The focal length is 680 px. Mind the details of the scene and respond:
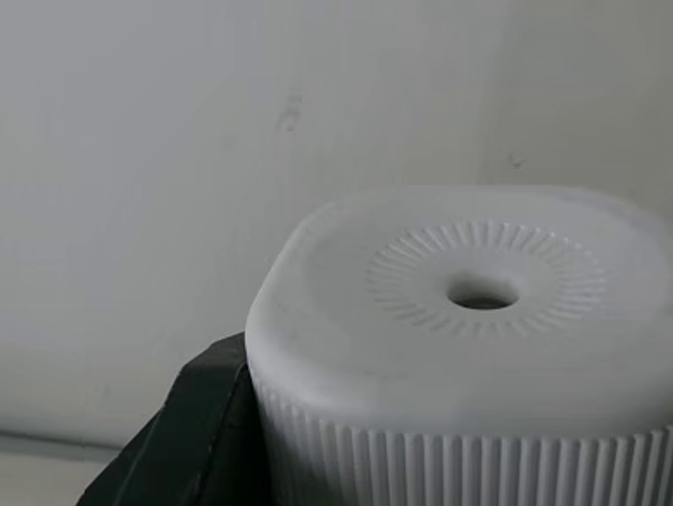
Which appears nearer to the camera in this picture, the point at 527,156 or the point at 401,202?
the point at 401,202

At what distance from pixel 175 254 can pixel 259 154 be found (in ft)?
0.15

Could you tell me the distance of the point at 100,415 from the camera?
26.1 cm

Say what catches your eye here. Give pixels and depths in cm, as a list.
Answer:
- mosquito repellent heater (484, 406): 6.3 cm

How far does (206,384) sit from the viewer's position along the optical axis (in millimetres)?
77

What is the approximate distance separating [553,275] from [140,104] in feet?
0.43

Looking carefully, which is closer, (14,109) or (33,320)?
(14,109)

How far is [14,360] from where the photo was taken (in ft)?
0.79

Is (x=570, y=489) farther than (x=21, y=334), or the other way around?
(x=21, y=334)

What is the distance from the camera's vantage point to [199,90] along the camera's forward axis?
0.587 feet

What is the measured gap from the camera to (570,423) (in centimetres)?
6.1

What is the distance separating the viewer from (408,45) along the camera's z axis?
0.17 meters

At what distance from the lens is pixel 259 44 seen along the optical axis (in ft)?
0.56

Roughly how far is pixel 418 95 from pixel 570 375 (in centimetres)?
12.6

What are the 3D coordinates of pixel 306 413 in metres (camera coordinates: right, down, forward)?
(-0.003, 0.016, 0.069)

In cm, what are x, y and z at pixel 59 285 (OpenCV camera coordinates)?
(-8.5, 1.0, 22.1)

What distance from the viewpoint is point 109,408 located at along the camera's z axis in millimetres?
260

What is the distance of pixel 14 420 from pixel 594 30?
0.739ft
